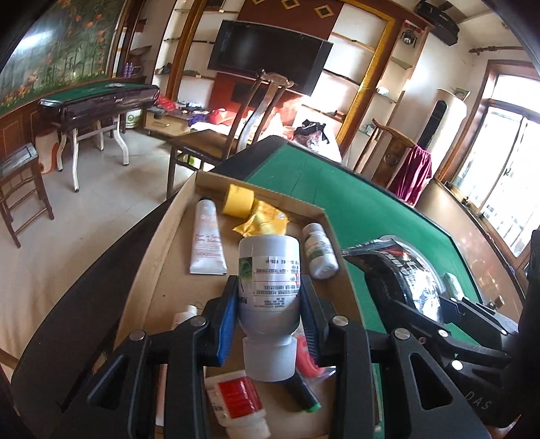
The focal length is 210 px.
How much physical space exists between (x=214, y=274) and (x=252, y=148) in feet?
1.393

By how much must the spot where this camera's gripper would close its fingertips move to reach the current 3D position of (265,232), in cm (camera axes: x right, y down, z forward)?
(-0.4, -2.9, 10.7)

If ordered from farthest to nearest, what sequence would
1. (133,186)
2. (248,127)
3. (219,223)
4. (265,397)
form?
(133,186) > (248,127) > (219,223) > (265,397)

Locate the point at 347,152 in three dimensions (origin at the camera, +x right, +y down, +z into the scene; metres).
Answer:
(0.835, -0.801, 2.020)

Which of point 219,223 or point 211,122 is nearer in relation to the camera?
point 219,223

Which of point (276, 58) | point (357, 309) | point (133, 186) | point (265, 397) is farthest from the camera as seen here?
point (276, 58)

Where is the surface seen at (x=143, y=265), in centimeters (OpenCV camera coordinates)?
(-10.1, 3.1, 14.4)

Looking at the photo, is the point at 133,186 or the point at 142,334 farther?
the point at 133,186

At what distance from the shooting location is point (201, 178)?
10.46 inches

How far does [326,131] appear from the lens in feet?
5.629

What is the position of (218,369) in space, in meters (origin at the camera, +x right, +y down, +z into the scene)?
(-0.040, 0.112, 0.133)

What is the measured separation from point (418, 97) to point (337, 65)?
0.898 meters

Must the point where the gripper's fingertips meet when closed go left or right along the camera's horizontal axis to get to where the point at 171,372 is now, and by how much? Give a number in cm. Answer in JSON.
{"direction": "left", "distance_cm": 3.1}

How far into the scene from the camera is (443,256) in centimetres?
47.7

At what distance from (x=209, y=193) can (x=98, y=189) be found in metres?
1.546

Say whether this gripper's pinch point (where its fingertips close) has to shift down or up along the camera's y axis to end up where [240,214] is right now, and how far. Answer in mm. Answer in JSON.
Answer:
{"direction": "up", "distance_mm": 51}

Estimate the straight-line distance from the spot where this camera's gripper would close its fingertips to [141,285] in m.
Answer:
0.103

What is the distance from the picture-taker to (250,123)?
40.33 inches

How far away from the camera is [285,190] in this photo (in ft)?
1.337

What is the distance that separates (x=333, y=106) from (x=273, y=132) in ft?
2.499

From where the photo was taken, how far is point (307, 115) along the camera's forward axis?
1.988 m

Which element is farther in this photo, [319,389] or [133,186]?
[133,186]

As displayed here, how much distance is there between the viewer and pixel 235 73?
177.6cm

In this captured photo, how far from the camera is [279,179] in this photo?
1.424 ft

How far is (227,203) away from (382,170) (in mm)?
1289

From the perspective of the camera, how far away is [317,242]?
0.254 metres

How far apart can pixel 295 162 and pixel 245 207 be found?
1.156ft
